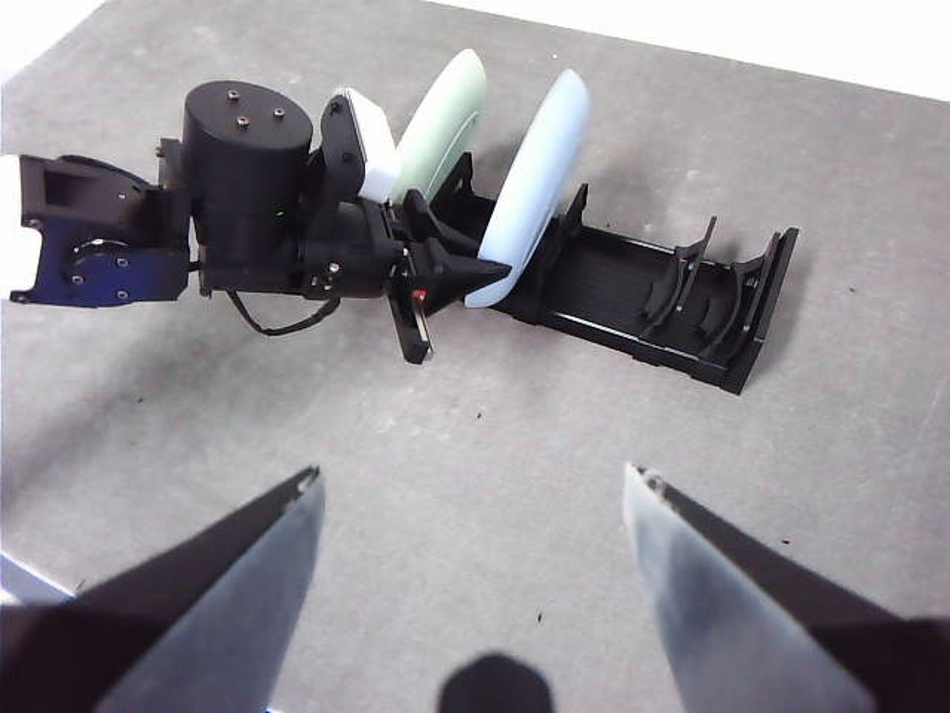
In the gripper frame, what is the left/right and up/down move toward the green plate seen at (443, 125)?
Left: 3.2 centimeters; up: 5.1 centimeters.
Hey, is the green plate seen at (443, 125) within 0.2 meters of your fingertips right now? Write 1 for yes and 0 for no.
0
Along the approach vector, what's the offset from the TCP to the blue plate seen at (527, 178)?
34.3 centimeters.
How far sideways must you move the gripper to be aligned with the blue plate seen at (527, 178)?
Right: 2.8 centimeters.
